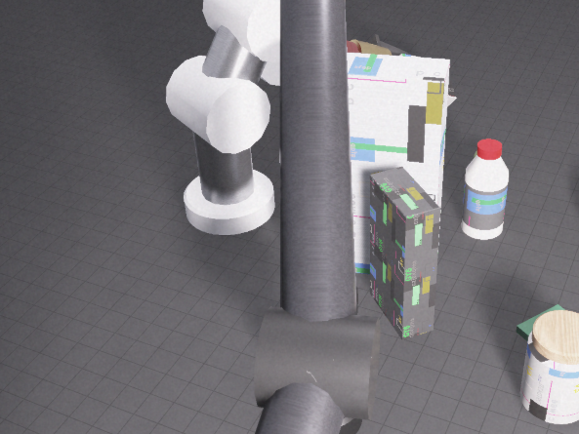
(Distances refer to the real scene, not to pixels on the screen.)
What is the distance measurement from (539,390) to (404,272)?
0.18 meters

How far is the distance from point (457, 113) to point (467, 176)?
1.069 feet

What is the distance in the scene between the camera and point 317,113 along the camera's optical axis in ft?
1.67

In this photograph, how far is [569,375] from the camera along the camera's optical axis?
2.614 ft

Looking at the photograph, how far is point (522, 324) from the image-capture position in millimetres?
950

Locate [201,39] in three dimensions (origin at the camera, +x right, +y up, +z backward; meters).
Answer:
(-0.173, 0.350, -1.646)

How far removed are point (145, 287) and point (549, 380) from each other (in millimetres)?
504

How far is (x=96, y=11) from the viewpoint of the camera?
1.79m

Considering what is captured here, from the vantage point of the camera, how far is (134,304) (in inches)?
40.60

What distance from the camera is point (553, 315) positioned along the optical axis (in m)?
0.83

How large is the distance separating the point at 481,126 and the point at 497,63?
225 mm

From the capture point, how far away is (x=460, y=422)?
33.68 inches

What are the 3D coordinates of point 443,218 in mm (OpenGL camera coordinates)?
(210, -3, -1134)

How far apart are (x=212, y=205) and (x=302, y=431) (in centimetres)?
71.4

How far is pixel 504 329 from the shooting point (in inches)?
37.76

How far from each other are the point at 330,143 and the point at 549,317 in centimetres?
42.3

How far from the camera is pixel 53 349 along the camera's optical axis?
3.206ft

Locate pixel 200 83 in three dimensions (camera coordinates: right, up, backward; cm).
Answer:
(-11.0, 16.6, -104.0)
